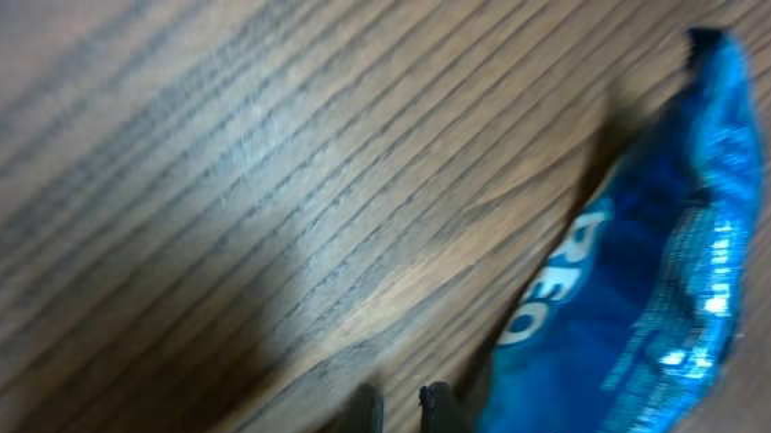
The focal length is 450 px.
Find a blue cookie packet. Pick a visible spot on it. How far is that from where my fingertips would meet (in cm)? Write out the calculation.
Where the fingertips would meet: pixel (391, 407), depth ≈ 9.5 cm
Blue cookie packet: pixel (619, 331), depth ≈ 11.7 cm
Ahead = object depth - fingertip depth = 11.7 - 9.5 = 2.2 cm
Right of the fingertips ≈ 5.9 cm
Down from the fingertips ≈ -1.2 cm
Straight-line distance = √(ahead² + right² + down²) = √(2.2² + 5.9² + (-1.2)²) = 6.4 cm
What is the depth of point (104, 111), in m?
0.107
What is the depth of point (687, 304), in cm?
11.1
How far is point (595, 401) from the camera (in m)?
0.107
